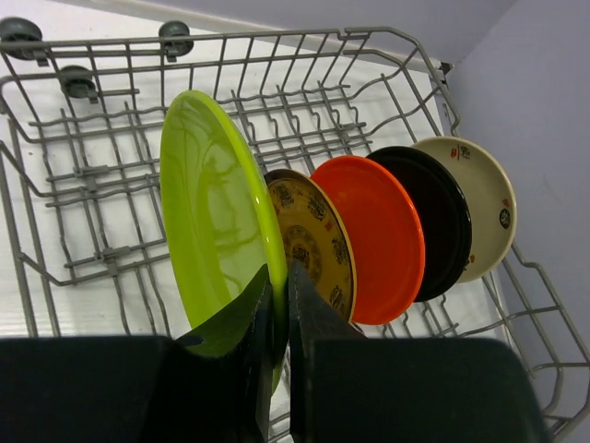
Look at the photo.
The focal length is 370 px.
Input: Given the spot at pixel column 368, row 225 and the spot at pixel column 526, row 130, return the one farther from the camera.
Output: That's the spot at pixel column 526, row 130.
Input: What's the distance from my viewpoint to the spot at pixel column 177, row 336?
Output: 31.9 centimetres, roughly.
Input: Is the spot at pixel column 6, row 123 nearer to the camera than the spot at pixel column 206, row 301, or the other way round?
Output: The spot at pixel column 206, row 301 is closer to the camera.
